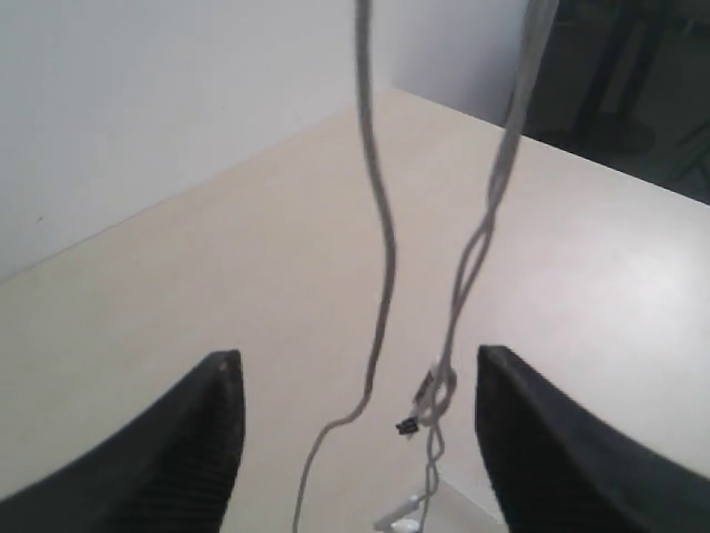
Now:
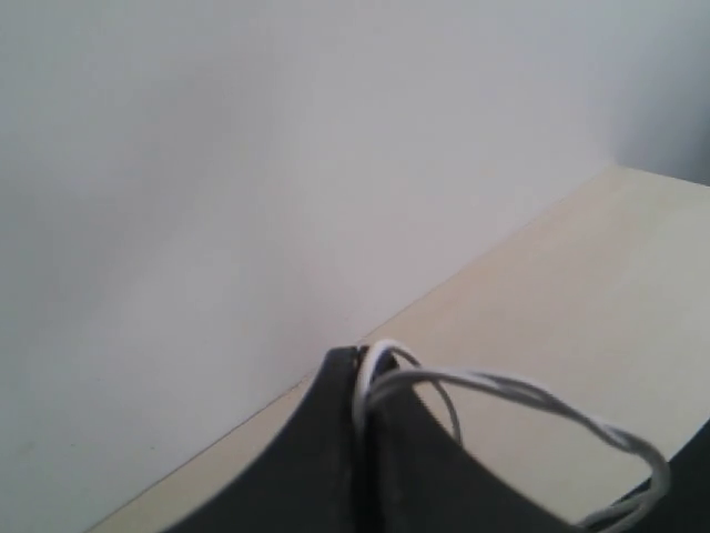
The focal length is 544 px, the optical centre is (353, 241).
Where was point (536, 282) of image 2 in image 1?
[290, 195]
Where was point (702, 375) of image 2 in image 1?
[439, 295]
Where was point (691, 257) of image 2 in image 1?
[445, 180]
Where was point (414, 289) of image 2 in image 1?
[140, 192]
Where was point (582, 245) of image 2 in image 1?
[345, 161]
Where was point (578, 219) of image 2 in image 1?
[345, 134]
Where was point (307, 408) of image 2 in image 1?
on the gripper
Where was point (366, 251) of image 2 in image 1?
[60, 129]
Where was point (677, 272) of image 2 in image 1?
[430, 194]
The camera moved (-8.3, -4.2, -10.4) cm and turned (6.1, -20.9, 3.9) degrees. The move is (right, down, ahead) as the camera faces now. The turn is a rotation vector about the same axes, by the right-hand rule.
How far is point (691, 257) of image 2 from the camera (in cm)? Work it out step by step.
Match in image 1: (445, 180)
Lens distortion: small
Without the rotation = (445, 180) rotated by (-6.1, 20.9, -3.9) degrees = (669, 220)
Shift in y = 220 - 257 = -37 px
Pixels from centre = 220 - 241 = -21 px
Depth = (focal length * move down - pixels from centre * move ahead) / shift = (544 * (-4.2) - (-21) * (-10.4)) / (-37) = (-2284.8 - 218.4) / (-37) = -2503.2 / (-37) = 67.7 cm
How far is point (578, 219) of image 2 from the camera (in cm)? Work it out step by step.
Match in image 1: (345, 134)
Lens distortion: small
Without the rotation = (345, 134) rotated by (-6.1, 20.9, -3.9) degrees = (544, 183)
Shift in y = 183 - 219 = -36 px
Pixels from centre = 183 - 241 = -58 px
Depth = (focal length * move down - pixels from centre * move ahead) / shift = (544 * (-4.2) - (-58) * (-10.4)) / (-36) = (-2284.8 - 603.2) / (-36) = -2888 / (-36) = 80.2 cm
